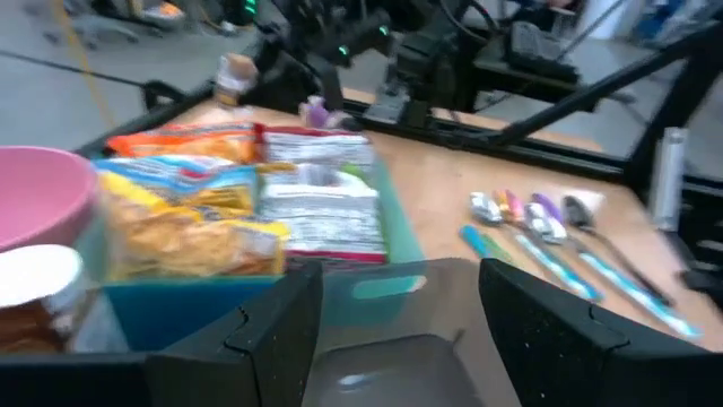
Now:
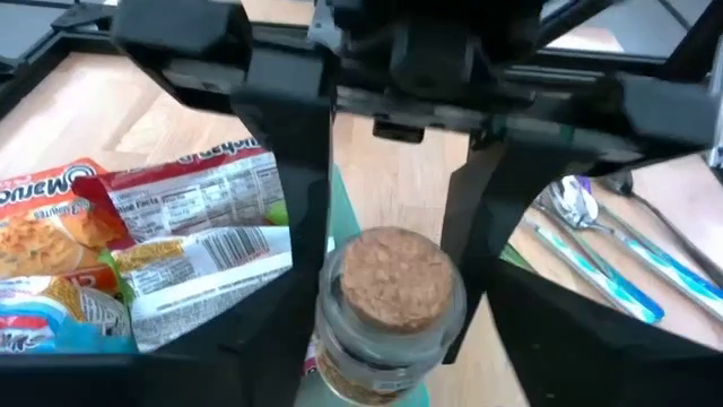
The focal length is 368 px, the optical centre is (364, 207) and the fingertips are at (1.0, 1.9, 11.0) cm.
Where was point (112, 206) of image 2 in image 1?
[266, 140]
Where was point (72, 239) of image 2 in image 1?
[238, 155]
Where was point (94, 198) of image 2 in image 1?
[257, 135]
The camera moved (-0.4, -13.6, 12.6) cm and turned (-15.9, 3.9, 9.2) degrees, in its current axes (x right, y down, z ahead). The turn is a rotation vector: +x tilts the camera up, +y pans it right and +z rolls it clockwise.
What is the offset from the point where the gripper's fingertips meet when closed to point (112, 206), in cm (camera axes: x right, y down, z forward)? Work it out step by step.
Match in image 1: (266, 140)
Lens distortion: small
Without the rotation = (266, 140) rotated by (15.9, -3.9, -9.2) degrees = (209, 45)
Shift in y = 45 - 206 = -161 px
Pixels from centre = 45 - 207 = -162 px
Depth = (focal length * move down - pixels from centre * move ahead) / shift = (368 * (-13.6) - (-162) * 12.6) / (-161) = (-5004.8 - (-2041.2)) / (-161) = -2963.6 / (-161) = 18.4 cm
Right of the camera ≈ -12.8 cm
Down from the camera ≈ -0.1 cm
From the fingertips = (right, down, depth) - fingertips = (-12.8, -0.1, 18.4) - (1.0, 1.9, 11.0) = (-13.8, -2.0, 7.4) cm
Between the fingers? no
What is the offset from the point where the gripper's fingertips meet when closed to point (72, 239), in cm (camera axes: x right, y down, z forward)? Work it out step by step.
Match in image 1: (238, 155)
Lens distortion: small
Without the rotation = (238, 155) rotated by (15.9, -3.9, -9.2) degrees = (182, 67)
Shift in y = 67 - 239 = -172 px
Pixels from centre = 67 - 207 = -140 px
Depth = (focal length * move down - pixels from centre * move ahead) / shift = (368 * (-13.6) - (-140) * 12.6) / (-172) = (-5004.8 - (-1764)) / (-172) = -3240.8 / (-172) = 18.8 cm
Right of the camera ≈ -15.1 cm
Down from the camera ≈ 1.6 cm
From the fingertips = (right, down, depth) - fingertips = (-15.1, 1.6, 18.8) - (1.0, 1.9, 11.0) = (-16.1, -0.3, 7.8) cm
Between the fingers? no
